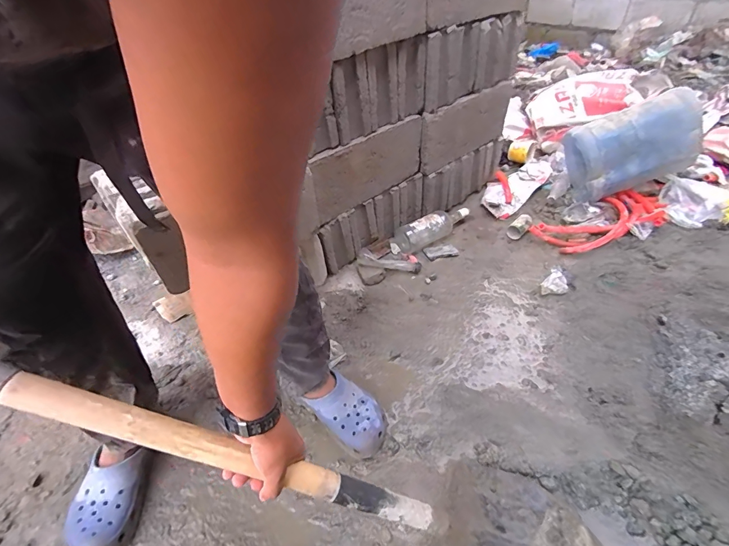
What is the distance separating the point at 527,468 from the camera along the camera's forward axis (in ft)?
2.345

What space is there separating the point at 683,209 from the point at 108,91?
4.867 feet

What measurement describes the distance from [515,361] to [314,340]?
20.38 inches

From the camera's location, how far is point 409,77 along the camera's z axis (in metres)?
0.962

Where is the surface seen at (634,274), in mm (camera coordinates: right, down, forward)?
(729, 4, 1000)

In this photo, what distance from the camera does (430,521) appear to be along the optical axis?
553 millimetres

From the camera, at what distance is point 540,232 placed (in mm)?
1224

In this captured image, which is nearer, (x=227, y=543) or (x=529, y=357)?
(x=227, y=543)

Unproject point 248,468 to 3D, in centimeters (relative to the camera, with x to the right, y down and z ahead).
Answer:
(-14.6, 24.7, 46.7)

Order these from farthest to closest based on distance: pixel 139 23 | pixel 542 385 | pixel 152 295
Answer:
pixel 152 295 → pixel 542 385 → pixel 139 23

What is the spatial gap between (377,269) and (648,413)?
2.342ft

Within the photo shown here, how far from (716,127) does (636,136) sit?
1.516 feet

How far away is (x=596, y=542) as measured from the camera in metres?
0.617

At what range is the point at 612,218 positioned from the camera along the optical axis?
3.926 ft

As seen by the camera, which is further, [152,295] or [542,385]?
[152,295]

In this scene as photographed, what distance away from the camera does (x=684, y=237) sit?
105.5 cm

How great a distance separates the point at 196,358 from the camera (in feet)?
3.193

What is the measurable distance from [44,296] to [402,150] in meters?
0.889

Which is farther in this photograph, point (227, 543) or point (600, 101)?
point (600, 101)

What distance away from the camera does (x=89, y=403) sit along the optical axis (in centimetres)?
41.8

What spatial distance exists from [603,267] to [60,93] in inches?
48.59

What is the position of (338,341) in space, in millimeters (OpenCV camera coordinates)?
(-69, 185, 1003)

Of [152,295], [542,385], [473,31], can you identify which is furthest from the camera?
[152,295]
